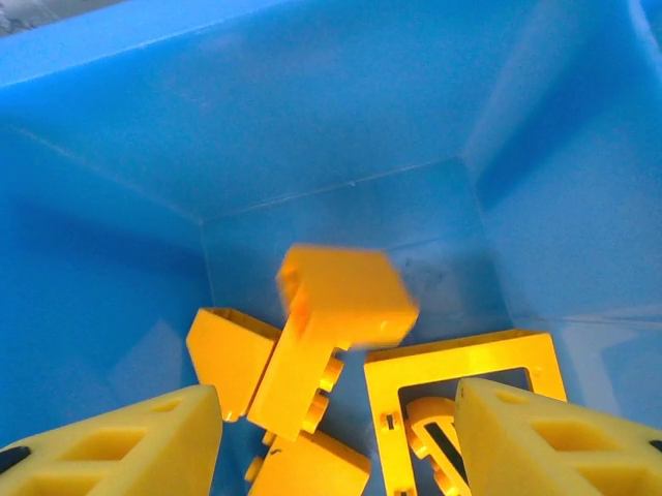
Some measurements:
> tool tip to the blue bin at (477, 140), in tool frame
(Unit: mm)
To get to the blue bin at (477, 140): 54 millimetres to the right, 44 millimetres up and 84 millimetres forward.
